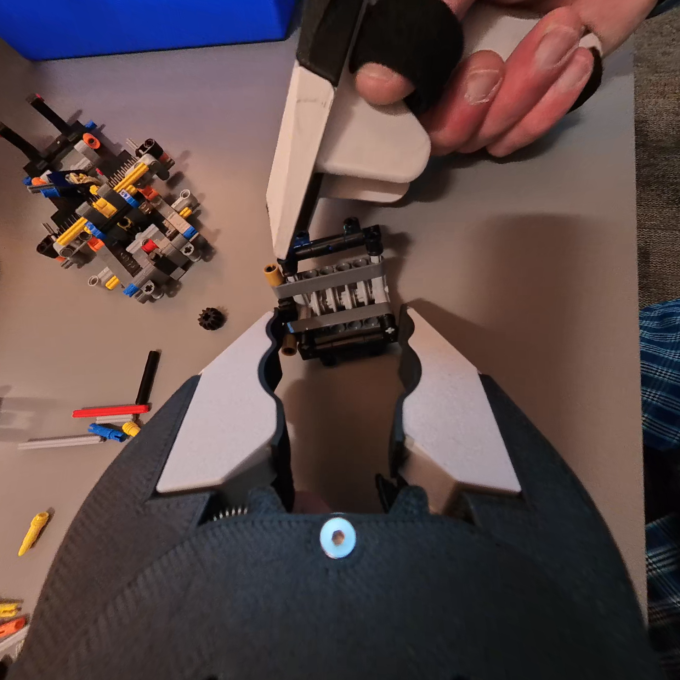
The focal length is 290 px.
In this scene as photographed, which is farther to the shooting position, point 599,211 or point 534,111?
point 599,211

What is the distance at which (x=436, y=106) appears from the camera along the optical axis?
12.6 cm

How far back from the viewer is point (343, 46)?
9.3 cm

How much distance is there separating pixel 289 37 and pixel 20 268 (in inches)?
10.53

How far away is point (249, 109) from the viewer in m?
0.210

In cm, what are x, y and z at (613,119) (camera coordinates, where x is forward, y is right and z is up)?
(16.0, 15.3, 12.3)

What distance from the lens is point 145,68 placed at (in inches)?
9.52

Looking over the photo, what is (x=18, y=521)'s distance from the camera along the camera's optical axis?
0.160 metres

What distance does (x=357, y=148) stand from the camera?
114 mm

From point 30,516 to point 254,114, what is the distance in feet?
0.949

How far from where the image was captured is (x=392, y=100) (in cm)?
10.6

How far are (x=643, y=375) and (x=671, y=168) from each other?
120.1 cm

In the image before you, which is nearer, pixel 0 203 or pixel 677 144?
pixel 0 203

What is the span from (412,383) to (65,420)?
20.6 centimetres

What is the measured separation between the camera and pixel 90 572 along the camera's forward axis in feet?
0.159

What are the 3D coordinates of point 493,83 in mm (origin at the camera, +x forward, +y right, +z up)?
(116, 62, 104)

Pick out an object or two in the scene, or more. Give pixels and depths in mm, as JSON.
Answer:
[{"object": "larger multicoloured build", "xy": [110, 209], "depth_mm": 175}, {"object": "black gear", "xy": [211, 318], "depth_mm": 162}, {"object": "blue box", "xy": [147, 26], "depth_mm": 226}, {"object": "grey table", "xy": [515, 294], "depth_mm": 146}]

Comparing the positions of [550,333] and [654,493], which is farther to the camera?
[654,493]
